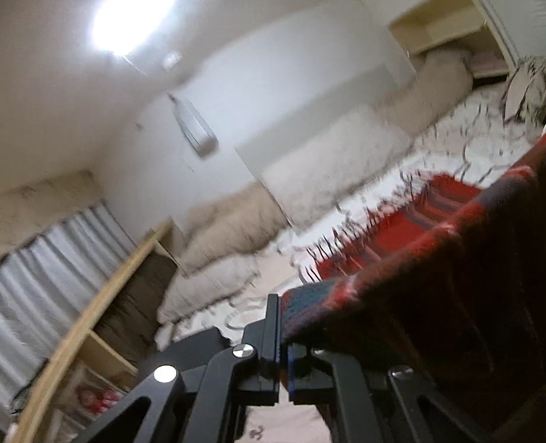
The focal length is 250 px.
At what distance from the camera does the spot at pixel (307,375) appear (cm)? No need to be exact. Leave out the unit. 7
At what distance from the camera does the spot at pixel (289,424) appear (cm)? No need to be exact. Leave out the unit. 32
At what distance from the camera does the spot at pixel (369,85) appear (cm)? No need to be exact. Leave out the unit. 132
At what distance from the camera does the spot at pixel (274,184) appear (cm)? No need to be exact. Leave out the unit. 109
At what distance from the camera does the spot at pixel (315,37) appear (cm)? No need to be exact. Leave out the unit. 121
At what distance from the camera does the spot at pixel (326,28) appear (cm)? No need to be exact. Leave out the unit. 118
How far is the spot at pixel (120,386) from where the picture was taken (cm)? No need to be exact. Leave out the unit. 56
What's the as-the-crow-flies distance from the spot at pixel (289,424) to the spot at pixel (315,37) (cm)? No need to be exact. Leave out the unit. 175
